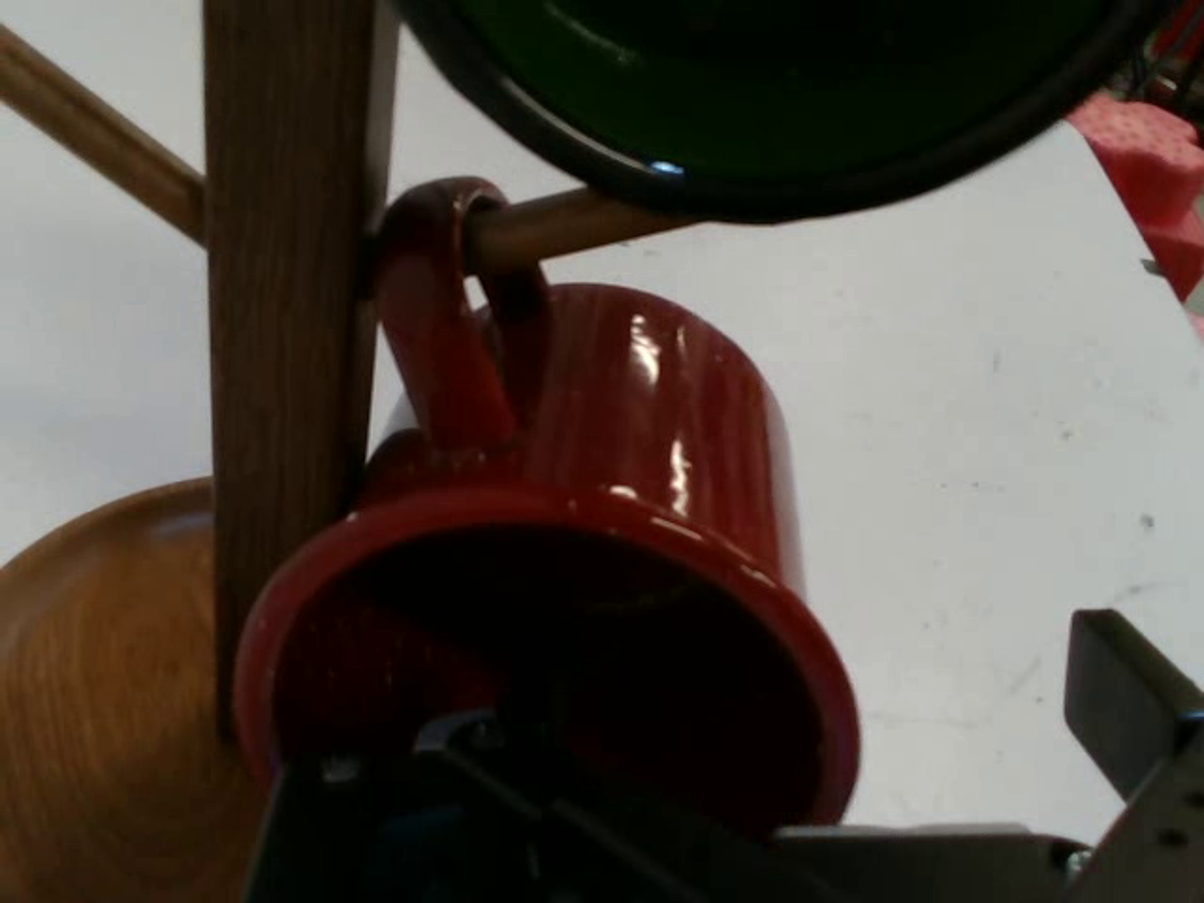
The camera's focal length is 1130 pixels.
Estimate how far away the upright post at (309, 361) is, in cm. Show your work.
Actual size ≈ 2.6 cm
Endpoints: (211, 363), (371, 361)
Size in pixels = √((371 - 211)² + (363 - 361)²) = 160 px
Distance = focal length × actual size / size in pixels = 1130 × 2.6 / 160 = 18.4 cm
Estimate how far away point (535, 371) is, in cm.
18.7
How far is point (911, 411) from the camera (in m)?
0.437
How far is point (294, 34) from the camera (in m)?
0.149
